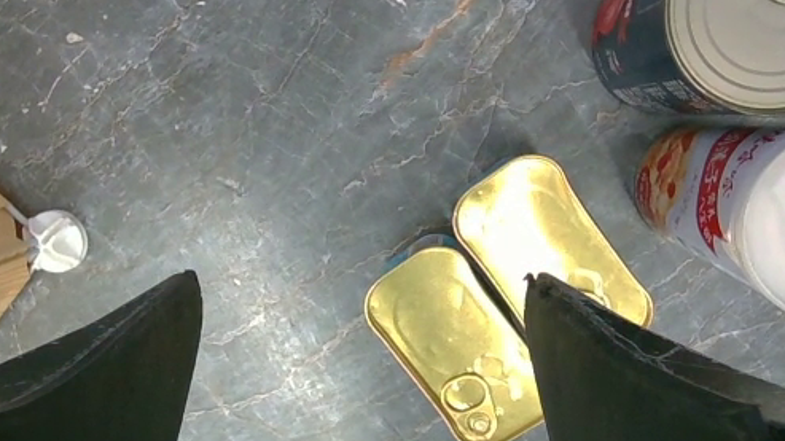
If this photo were mirrored side-to-side, on which side of centre would the dark round can at column 752, row 19 be: right or left?

left

Which of the white-lidded can at column 773, row 202 or the dark round can at column 752, row 19 would a wiper moving downward from the image's top border reach sooner?

the dark round can

To push the dark round can at column 752, row 19 off the nearer of the photo's left and right edges, which side of it do I poke, right or left?

left

